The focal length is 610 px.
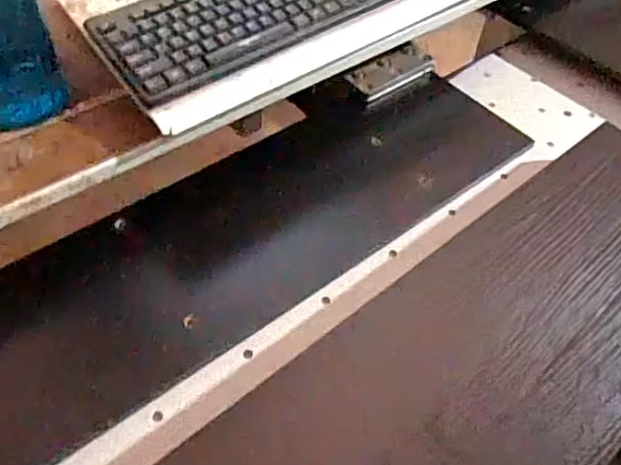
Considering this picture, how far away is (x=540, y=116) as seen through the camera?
85.5 centimetres

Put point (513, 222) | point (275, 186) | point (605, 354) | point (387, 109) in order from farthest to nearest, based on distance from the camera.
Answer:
point (387, 109) → point (275, 186) → point (513, 222) → point (605, 354)

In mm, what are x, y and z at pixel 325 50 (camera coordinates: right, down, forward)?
(18, -213, 688)

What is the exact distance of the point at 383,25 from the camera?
28.84 inches

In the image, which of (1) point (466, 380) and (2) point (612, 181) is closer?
(1) point (466, 380)

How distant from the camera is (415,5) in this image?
757 millimetres

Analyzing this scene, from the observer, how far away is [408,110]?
831mm

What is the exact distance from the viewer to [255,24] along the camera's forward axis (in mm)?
656

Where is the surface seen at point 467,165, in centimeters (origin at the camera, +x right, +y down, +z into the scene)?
(20.3, -8.9, 79.4)

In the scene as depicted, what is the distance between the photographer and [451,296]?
1.938 ft

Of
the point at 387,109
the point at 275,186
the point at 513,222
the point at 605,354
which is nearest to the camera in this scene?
the point at 605,354

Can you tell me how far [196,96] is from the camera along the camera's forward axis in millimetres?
609

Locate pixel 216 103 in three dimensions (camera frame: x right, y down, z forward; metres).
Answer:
(-0.098, -0.134, 0.618)

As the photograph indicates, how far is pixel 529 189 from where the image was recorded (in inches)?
26.32

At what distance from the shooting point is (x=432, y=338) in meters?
0.58

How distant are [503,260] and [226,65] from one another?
34.5 cm

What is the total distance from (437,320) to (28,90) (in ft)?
1.54

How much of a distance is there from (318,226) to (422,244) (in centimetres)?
13.6

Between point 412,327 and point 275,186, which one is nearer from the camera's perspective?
point 412,327

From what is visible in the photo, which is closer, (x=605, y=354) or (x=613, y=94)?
(x=605, y=354)

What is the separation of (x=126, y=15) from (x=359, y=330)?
40.8 centimetres

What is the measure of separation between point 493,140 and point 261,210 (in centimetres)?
33.1

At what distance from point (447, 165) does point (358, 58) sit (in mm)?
181
